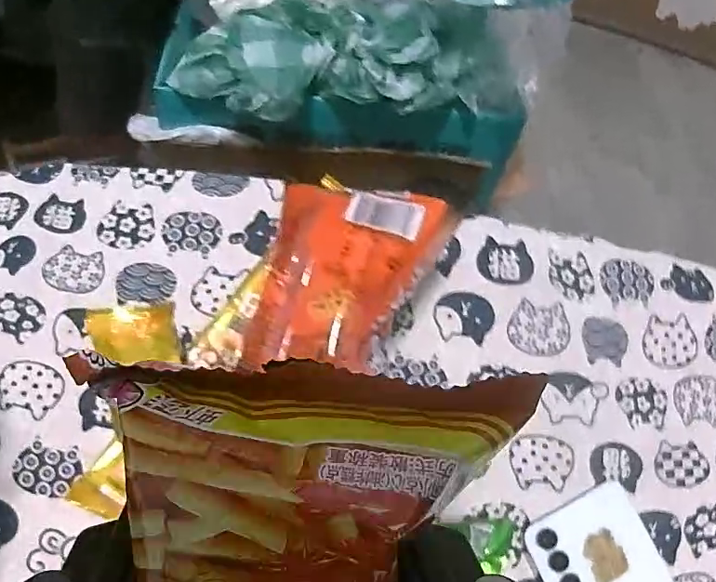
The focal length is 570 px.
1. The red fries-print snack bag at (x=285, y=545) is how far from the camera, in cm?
7.5 centimeters
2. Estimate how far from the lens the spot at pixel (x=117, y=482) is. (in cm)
25.3 centimeters
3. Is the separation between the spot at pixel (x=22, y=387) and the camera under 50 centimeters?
Yes
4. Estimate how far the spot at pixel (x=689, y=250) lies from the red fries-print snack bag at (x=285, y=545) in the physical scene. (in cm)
112.4 centimeters
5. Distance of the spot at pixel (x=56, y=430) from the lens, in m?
0.289 meters
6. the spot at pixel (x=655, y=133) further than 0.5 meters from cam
Yes
